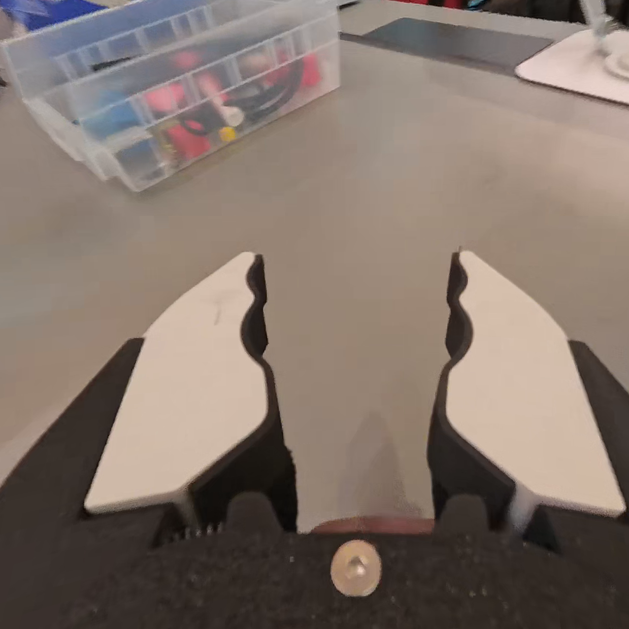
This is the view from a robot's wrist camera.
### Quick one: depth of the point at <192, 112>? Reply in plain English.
The camera's distance to the point at <192, 112> comes out to 384 mm.

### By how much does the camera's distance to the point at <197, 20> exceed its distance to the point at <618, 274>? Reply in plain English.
Seen from the camera, the point at <197, 20> lies further off than the point at <618, 274> by about 289 mm.

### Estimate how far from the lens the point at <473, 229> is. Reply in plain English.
The depth of the point at <473, 229> is 277 mm.

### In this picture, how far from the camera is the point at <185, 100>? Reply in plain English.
By my estimate, the point at <185, 100> is 372 mm from the camera.

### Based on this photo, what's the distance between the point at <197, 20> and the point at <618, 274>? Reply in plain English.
The point at <618, 274> lies at a distance from the point at <197, 20> of about 564 mm.

